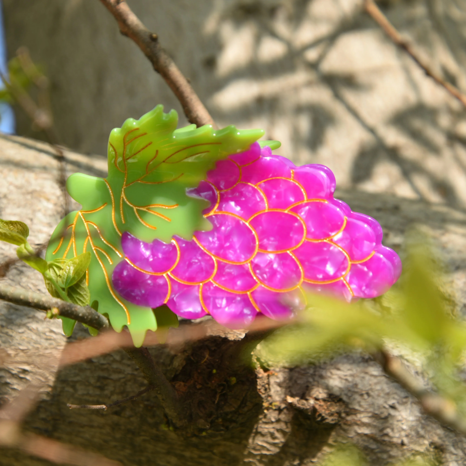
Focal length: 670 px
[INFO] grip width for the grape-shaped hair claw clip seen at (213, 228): 2.1 inches.
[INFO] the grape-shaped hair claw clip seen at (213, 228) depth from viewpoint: 7.5 inches.
